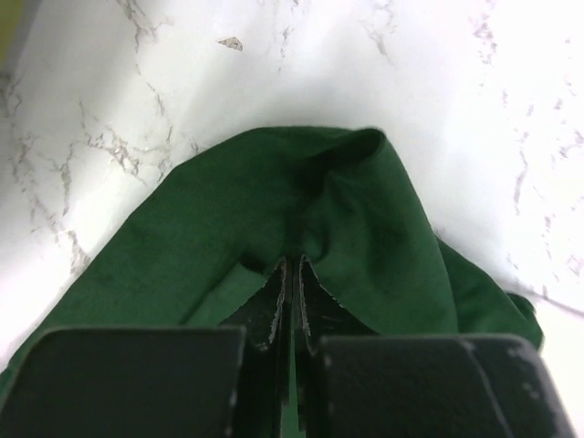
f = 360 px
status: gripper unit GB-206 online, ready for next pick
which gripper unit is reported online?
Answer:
Gripper unit GB-206 is online.
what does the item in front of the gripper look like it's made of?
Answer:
Soft woven or knit fabric
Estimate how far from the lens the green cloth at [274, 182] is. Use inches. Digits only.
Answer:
8
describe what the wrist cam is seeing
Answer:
A rumpled dark green cloth lies on a white, dark-veined marble-look surface, with black gripper fingers at the bottom and a blurry yellow-green patch in the top left corner.
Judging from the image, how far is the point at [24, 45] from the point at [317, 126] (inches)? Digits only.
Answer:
6
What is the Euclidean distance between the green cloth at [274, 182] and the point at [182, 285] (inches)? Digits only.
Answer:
3
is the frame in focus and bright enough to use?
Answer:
It's bright enough, but the image is a bit soft and grainy.
